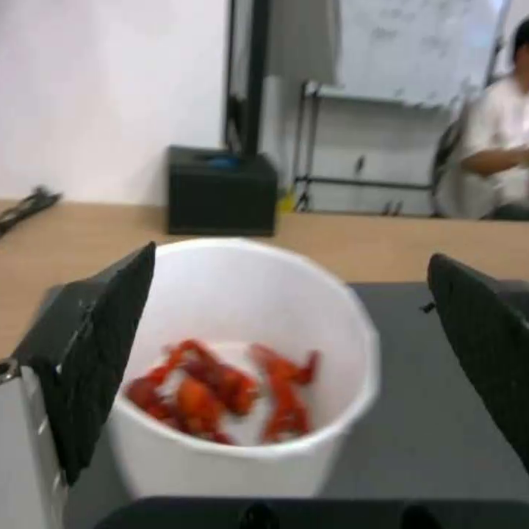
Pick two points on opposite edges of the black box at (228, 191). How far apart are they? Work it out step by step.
Actual span ≈ 19.1 cm
Opposite edges: (168, 190), (277, 193)
Apparent span = sqrt((277 - 168)^2 + (193 - 190)^2) = 109 px
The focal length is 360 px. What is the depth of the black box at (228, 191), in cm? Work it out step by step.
Depth = focal length * actual span / apparent span = 360 * 19.1 / 109 = 63.1 cm
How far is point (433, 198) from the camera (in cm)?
228.1
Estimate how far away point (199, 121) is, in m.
0.711
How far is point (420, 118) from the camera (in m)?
3.167
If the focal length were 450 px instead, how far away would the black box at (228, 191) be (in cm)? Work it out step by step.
Depth = focal length * actual span / apparent span = 450 * 19.1 / 109 = 78.9 cm
